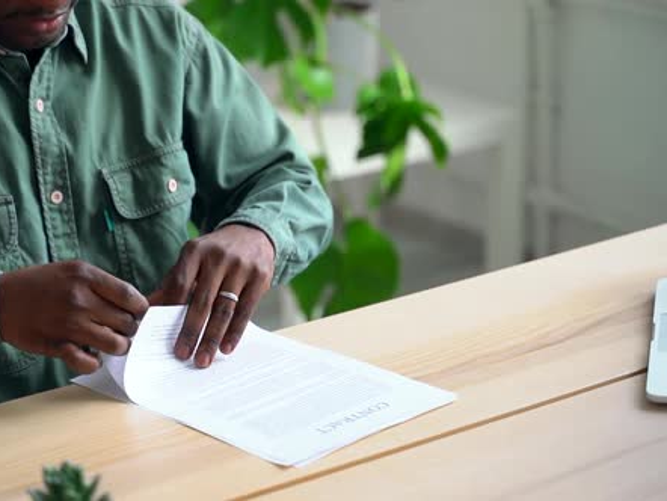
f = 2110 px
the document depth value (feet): 6
